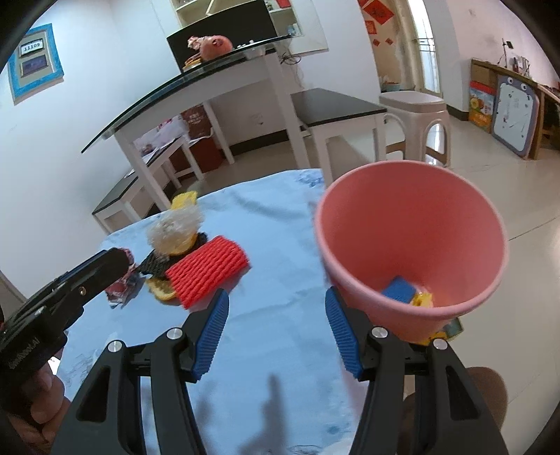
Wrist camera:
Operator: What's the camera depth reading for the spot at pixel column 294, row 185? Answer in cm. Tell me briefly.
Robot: 31.9 centimetres or so.
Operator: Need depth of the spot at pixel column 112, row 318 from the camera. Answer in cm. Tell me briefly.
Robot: About 25.7 centimetres from the camera.
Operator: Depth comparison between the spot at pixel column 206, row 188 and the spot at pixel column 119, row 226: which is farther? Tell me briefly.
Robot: the spot at pixel column 206, row 188
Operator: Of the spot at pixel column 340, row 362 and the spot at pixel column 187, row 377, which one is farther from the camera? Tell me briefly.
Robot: The spot at pixel column 340, row 362 is farther.
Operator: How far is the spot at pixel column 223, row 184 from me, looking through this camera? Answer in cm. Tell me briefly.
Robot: Close to 155.3 centimetres.
